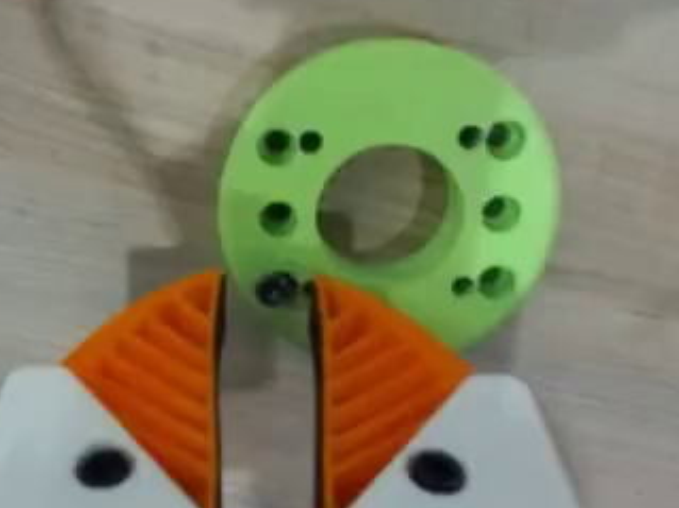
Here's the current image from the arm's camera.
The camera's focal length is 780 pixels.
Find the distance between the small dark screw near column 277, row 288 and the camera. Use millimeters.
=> 197 millimetres
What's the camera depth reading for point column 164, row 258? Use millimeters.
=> 222 millimetres
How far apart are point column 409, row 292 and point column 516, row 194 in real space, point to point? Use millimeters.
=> 39 millimetres
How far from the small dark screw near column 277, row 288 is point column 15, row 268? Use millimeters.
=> 82 millimetres
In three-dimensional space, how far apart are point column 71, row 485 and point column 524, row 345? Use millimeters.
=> 149 millimetres
